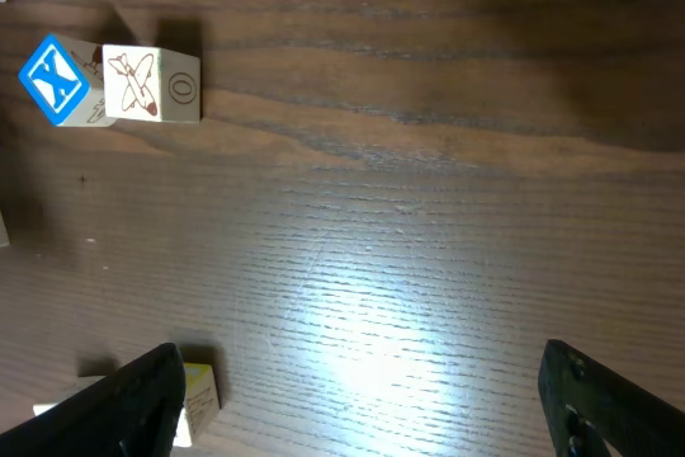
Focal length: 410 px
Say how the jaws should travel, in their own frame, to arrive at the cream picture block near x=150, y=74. 8.6cm to the left, then 5.8cm up, then 10.9cm forward
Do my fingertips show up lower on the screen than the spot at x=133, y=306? yes
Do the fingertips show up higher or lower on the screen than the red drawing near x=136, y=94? lower
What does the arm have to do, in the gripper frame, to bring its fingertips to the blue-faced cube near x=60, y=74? 13.1cm to the left, then 5.8cm up, then 12.0cm forward
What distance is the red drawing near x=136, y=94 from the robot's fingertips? approx. 15.2cm
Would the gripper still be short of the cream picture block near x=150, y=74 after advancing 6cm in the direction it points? yes
